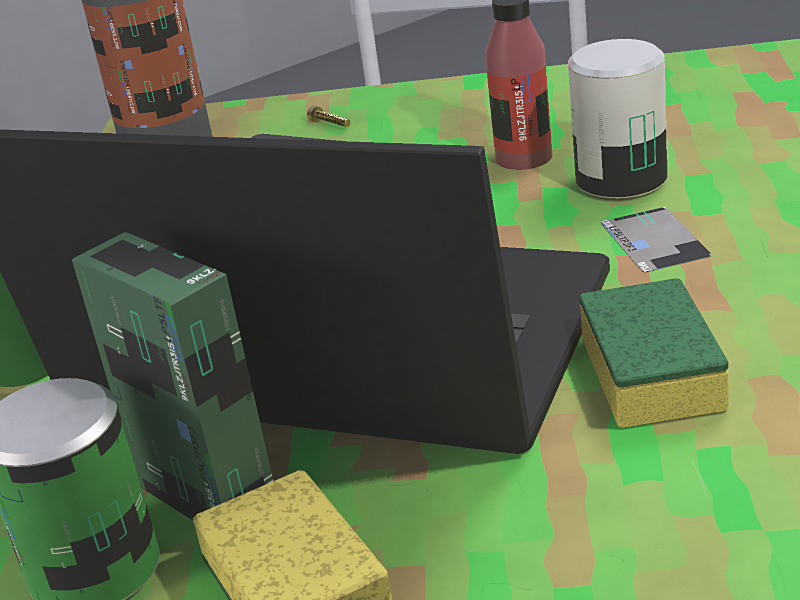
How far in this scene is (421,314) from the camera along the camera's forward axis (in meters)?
0.723

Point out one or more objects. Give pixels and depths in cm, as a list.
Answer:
- box [175,372]: 68.5 cm
- card [655,239]: 97.1 cm

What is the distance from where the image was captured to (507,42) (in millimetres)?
1054

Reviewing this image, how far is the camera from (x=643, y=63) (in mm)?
982

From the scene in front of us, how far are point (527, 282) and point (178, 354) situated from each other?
0.324 metres

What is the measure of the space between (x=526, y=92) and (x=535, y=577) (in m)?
0.501

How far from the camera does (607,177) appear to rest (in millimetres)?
1022

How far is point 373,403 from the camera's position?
2.576 feet

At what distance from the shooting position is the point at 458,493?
2.460 feet

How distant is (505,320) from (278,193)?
5.54 inches

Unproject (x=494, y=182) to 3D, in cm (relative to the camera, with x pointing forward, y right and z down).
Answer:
(109.1, 7.9, -9.9)

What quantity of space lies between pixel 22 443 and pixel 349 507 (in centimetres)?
19.4

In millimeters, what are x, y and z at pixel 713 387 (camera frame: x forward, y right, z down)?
(771, 186, 52)

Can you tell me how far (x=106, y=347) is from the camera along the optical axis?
0.733 metres

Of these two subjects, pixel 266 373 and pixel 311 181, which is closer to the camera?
pixel 311 181

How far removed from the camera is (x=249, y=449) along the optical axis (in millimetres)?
723

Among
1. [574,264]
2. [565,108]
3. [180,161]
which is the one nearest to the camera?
[180,161]

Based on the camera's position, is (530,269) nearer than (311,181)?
No
